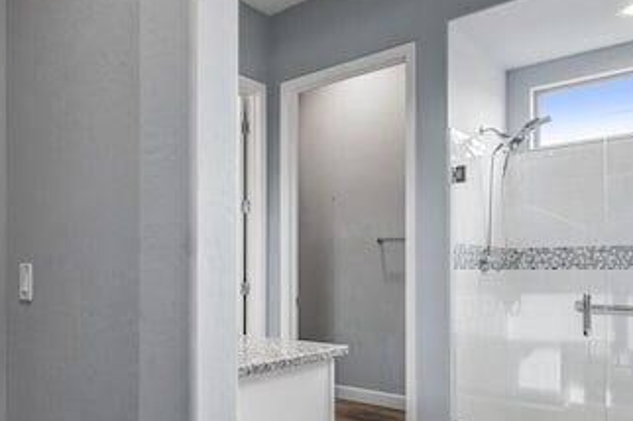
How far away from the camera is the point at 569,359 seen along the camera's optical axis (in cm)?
316

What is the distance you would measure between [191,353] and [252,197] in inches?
112

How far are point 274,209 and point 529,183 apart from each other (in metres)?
1.55

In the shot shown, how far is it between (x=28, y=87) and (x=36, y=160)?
247 millimetres

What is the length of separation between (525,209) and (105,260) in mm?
2761

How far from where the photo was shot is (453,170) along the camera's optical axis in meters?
3.31

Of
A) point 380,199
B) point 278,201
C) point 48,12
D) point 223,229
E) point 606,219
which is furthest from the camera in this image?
point 380,199

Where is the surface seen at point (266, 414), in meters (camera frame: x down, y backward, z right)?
(0.53, -1.37, -0.13)

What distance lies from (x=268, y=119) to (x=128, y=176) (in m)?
2.78

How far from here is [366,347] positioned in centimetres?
473

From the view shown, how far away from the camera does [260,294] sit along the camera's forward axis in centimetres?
381

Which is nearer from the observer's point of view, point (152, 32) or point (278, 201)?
point (152, 32)

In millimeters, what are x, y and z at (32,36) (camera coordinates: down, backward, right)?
(-551, -1627, -894)

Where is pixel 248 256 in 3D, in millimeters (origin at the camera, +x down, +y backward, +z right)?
(336, -3844, -499)

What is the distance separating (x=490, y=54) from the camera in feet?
12.5

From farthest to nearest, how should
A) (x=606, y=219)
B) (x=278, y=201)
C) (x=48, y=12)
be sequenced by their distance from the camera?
(x=278, y=201) → (x=606, y=219) → (x=48, y=12)

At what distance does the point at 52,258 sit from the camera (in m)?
1.47

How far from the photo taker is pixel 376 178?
491 centimetres

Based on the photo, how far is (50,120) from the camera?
153 centimetres

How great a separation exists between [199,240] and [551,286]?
2.66m

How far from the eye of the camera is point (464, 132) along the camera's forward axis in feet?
11.4

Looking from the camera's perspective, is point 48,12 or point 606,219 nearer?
point 48,12
